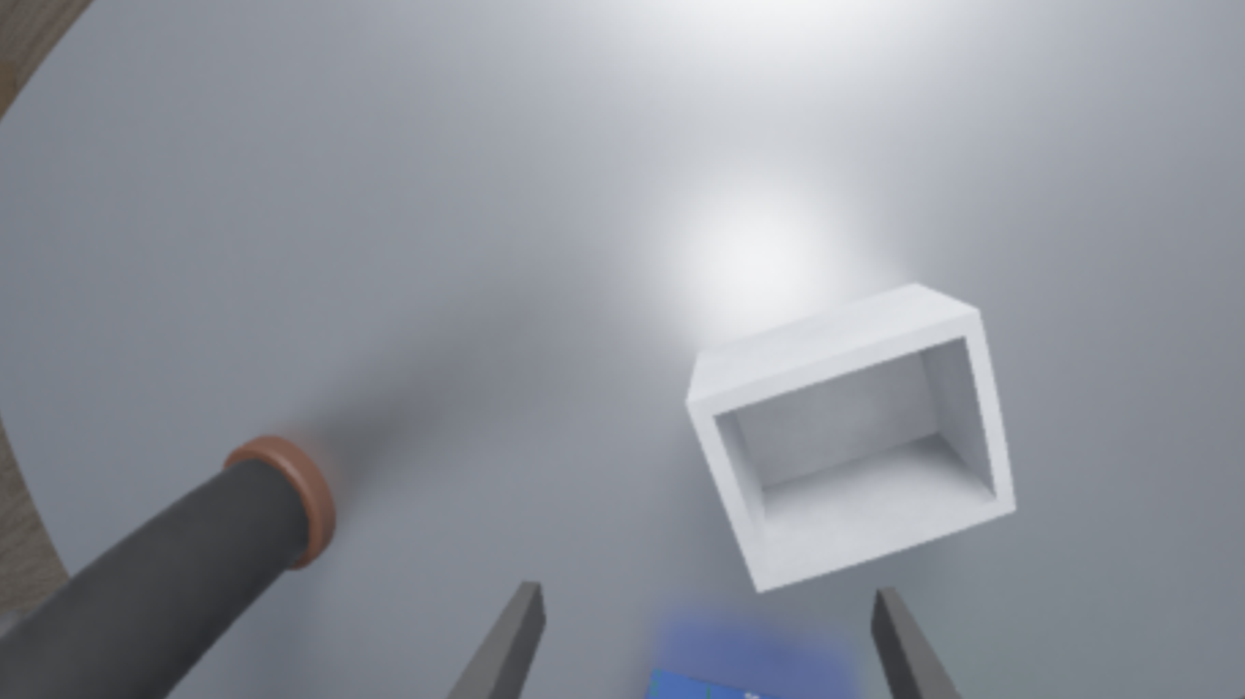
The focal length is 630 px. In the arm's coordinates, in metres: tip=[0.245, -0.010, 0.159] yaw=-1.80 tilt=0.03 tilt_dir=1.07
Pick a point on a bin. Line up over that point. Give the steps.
Bin: pixel (853, 432)
Spot straight below the gripper: (720, 426)
Error right in the image ≈ 0.069 m
Error up in the image ≈ 0.000 m
Image right, in the arm's axes = (cos(yaw), sin(yaw)) = (cos(-1.80), sin(-1.80)) = (-0.227, -0.974)
Image up, in the arm's axes = (-sin(yaw), cos(yaw)) = (0.974, -0.227)
Move = error right · image right + error up · image up = 0.069 · (-0.227, -0.974) + 0.000 · (0.974, -0.227) = (-0.016, -0.067) m
New position = tip + move = (0.245, -0.010) + (-0.016, -0.067) = (0.229, -0.077) m
Distance to move = √((-0.016)² + (-0.067)²) = 0.069 m
Lined up to begin with (within 0.02 m)? 0.069 ≥ 0.02, so no
